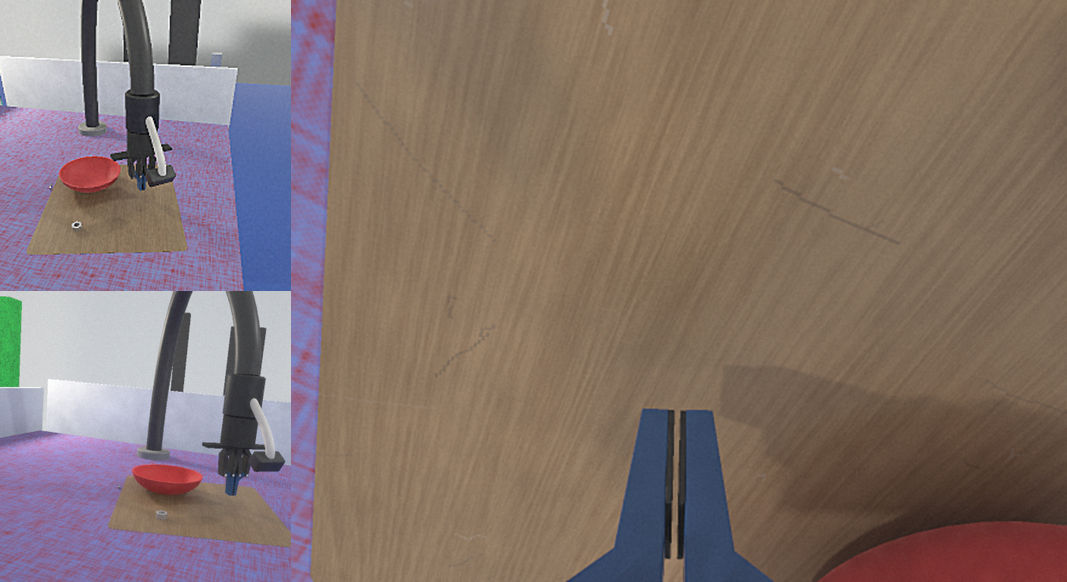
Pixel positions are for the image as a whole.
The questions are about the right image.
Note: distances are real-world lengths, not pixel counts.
the spot at pixel (620, 408)–the spot at pixel (324, 266) distance: 6.9 centimetres
the spot at pixel (324, 266) z-depth: 10.3 centimetres
measured distance the spot at pixel (362, 572) to the spot at pixel (823, 405): 15.5 centimetres
depth difference (the spot at pixel (929, 386) farther than the spot at pixel (671, 114)): 3.2 centimetres
nearer item, the spot at pixel (823, 405) vs the spot at pixel (363, 204): the spot at pixel (363, 204)
